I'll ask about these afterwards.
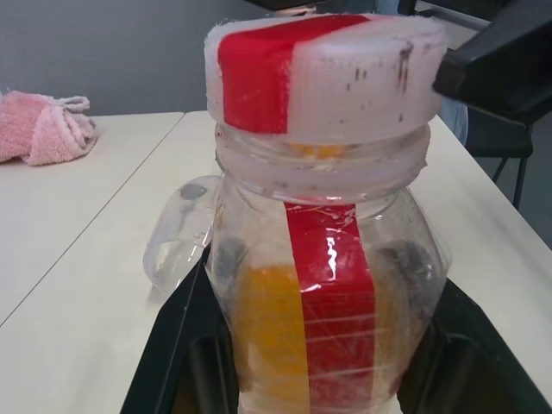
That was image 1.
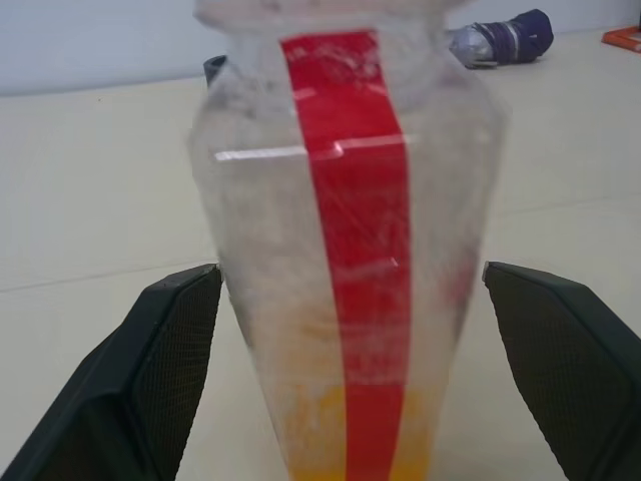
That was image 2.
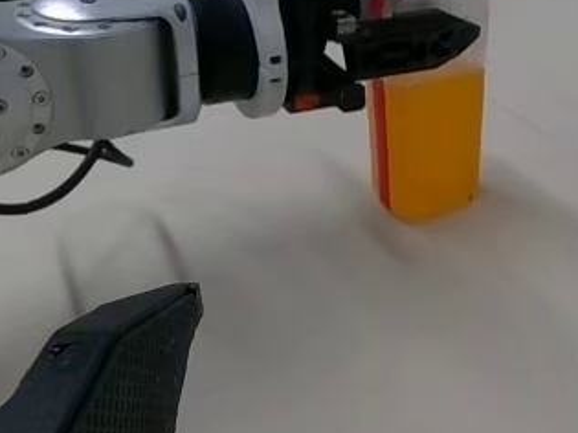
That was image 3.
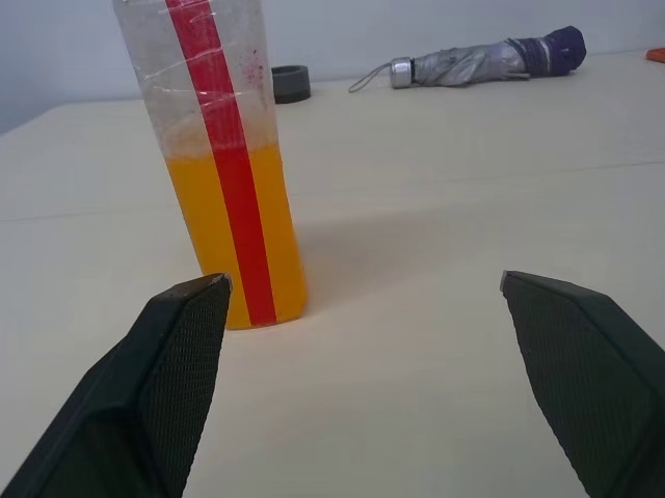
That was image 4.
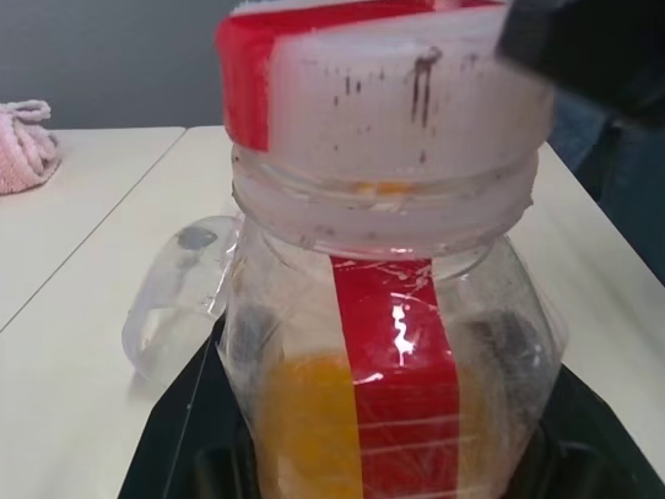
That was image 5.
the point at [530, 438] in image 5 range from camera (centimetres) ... 6.2
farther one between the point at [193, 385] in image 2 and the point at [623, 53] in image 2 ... point at [623, 53] in image 2
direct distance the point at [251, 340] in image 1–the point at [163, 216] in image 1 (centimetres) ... 18.9
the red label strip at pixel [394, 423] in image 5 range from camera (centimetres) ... 5.6
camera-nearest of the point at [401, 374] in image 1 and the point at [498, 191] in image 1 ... point at [401, 374] in image 1
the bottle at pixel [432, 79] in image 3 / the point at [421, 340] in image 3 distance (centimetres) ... 12.8
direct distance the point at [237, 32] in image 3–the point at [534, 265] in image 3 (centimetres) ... 18.4
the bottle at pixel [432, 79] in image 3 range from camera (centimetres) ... 35.4
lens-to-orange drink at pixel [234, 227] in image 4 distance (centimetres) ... 16.3
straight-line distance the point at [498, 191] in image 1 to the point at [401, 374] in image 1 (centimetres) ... 32.1
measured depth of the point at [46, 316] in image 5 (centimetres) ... 28.8
